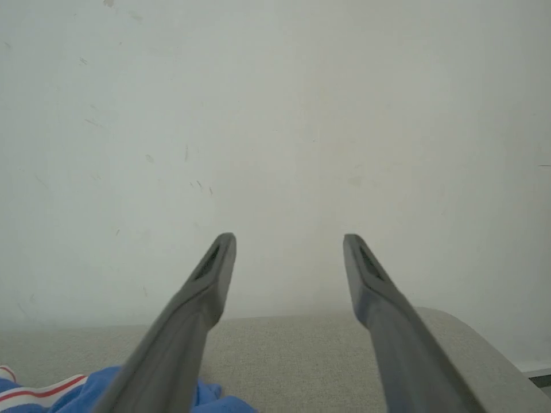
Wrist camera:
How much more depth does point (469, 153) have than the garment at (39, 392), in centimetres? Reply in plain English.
Taking the garment at (39, 392) as the reference, point (469, 153) is farther away by 23.7 cm.
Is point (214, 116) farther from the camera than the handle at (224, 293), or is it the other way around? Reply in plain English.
This photo doesn't show any handle.
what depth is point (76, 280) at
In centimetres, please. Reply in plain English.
Point (76, 280) has a depth from the camera of 56.3 cm.
